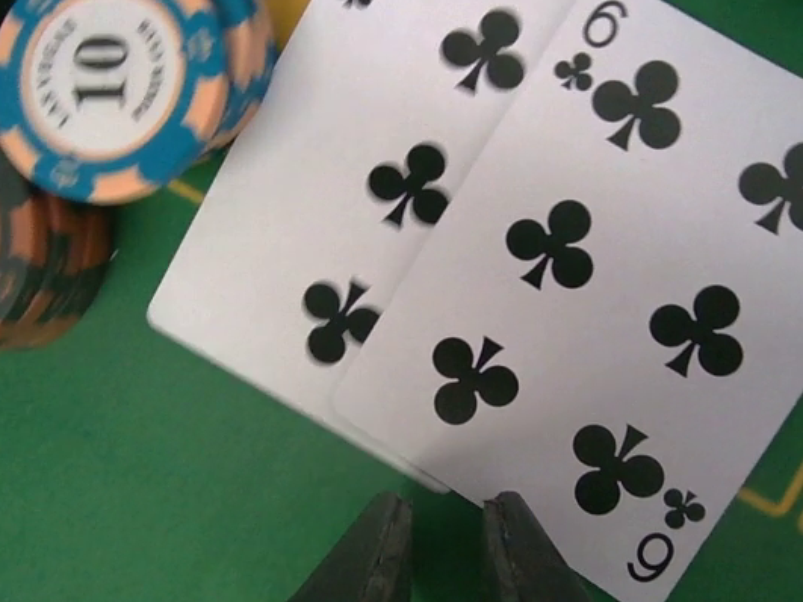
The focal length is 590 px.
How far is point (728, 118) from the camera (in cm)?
9.4
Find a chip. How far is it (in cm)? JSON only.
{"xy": [108, 79], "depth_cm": 9.1}
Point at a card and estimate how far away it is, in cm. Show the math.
Location: (663, 241)
Edge pixels: (470, 176), (802, 390)
Size in the image = √((802 - 470)² + (390 - 176)²) = 395 px
Physical size ≈ 6.2 cm
Distance from the camera = focal length × physical size / size in the image = 590 × 6.2 / 395 = 9.3 cm
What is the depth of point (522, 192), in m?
0.10
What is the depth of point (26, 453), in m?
0.11
